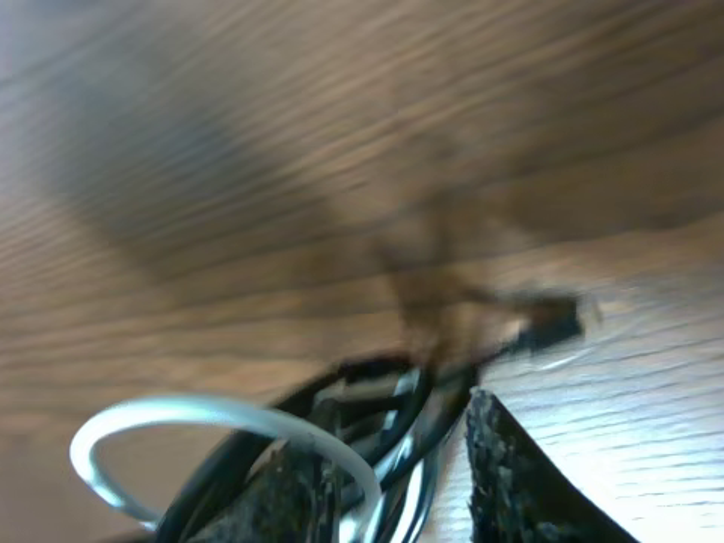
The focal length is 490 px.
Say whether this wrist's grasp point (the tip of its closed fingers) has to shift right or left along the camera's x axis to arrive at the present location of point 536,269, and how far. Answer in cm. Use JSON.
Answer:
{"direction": "right", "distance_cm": 5.2}

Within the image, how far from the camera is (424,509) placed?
181mm

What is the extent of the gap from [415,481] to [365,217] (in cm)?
10.1

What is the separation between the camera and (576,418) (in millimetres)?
155

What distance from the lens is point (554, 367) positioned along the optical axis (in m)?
0.158

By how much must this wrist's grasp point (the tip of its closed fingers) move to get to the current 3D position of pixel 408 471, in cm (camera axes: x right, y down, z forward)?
(1.1, 3.9, 8.5)

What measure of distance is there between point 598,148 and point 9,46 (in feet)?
1.140

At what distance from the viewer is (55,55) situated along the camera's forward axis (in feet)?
0.950

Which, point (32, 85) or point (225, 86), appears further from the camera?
point (32, 85)

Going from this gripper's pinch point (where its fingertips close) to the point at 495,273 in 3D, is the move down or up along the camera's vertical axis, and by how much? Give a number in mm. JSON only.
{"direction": "up", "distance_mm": 34}

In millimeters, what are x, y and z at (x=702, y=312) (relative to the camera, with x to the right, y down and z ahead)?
(100, 12, 136)

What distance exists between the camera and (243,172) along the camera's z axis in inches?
8.75

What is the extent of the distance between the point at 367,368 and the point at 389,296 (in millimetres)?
31

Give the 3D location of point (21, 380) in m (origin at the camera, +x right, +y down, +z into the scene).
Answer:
(-0.215, 0.069, 0.323)

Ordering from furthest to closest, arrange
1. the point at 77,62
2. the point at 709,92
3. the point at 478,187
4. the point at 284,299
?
1. the point at 77,62
2. the point at 284,299
3. the point at 478,187
4. the point at 709,92

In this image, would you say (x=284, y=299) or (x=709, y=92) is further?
(x=284, y=299)

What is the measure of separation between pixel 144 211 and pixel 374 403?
0.517 feet

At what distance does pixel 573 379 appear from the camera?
0.509ft

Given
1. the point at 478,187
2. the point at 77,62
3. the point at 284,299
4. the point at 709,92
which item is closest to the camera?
the point at 709,92

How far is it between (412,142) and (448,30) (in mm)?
41

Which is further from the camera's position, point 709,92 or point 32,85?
point 32,85

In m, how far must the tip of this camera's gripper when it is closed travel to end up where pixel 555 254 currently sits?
0.094

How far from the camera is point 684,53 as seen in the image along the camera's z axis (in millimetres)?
136

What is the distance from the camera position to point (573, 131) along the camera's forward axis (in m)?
0.152

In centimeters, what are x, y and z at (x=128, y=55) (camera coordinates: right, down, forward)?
(-11.9, -11.1, 25.8)

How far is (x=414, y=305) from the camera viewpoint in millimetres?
183
